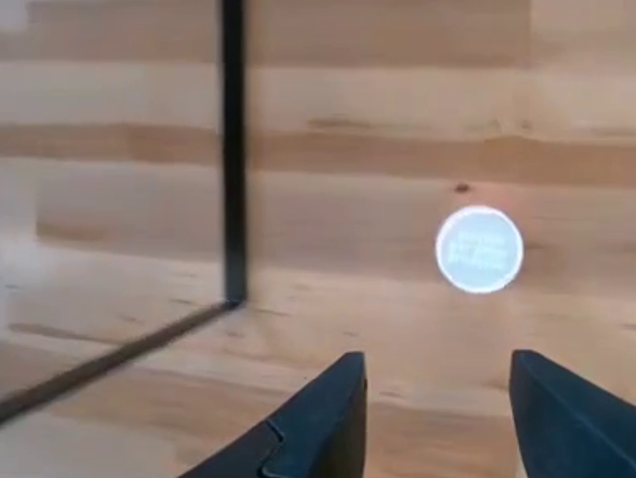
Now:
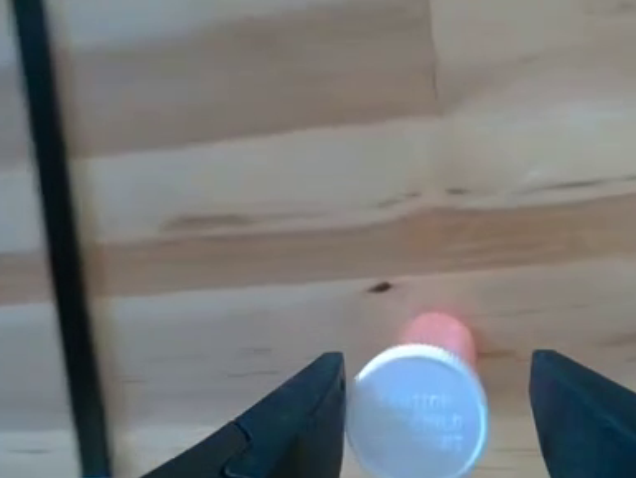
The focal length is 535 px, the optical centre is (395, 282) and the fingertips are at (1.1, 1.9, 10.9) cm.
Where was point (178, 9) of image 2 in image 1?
out of view
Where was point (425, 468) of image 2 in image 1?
[478, 280]
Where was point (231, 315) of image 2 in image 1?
[350, 195]
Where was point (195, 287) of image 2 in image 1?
[326, 171]
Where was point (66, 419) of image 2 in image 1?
[218, 255]
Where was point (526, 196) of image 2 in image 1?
[575, 137]
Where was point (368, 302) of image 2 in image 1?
[451, 198]
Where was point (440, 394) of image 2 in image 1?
[496, 236]
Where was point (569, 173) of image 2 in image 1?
[607, 124]
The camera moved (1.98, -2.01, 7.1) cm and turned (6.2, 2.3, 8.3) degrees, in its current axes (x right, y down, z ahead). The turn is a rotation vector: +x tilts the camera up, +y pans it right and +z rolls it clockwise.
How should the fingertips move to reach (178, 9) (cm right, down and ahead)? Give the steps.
Same point in image 1: out of view, so can't triangulate
Estimated depth: about 16.7 cm
Right of the camera = (x - centre x) * depth / focal length = (178 - 395) * 16.7 / 535 = -6.8 cm
Down from the camera = (y - centre y) * depth / focal length = (9 - 282) * 16.7 / 535 = -8.5 cm
From the fingertips = (right, down, depth) - fingertips = (-6.8, -8.5, 16.7) - (1.1, 1.9, 10.9) = (-7.9, -10.4, 5.8) cm
Between the fingers? no
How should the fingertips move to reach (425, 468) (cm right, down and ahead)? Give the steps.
Same point in image 1: (478, 280)
Lens distortion: small
With the camera's turn undone = (478, 280) rotated by (-6.2, -2.3, -8.3) degrees = (460, 327)
Parallax in y = 327 - 468 = -141 px
Pixels from centre = 327 - 282 = 45 px
Depth = (focal length * move down - pixels from centre * move ahead) / parallax = (535 * (-2.01) - 45 * 7.1) / (-141) = (-1075.35 - 319.5) / (-141) = -1394.85 / (-141) = 9.9 cm
Right of the camera = (x - centre x) * depth / focal length = (425 - 395) * 9.9 / 535 = 0.6 cm
Down from the camera = (y - centre y) * depth / focal length = (468 - 282) * 9.9 / 535 = 3.4 cm
From the fingertips = (right, down, depth) - fingertips = (0.6, 3.4, 9.9) - (1.1, 1.9, 10.9) = (-0.5, 1.5, -1.0) cm
Between the fingers? maybe
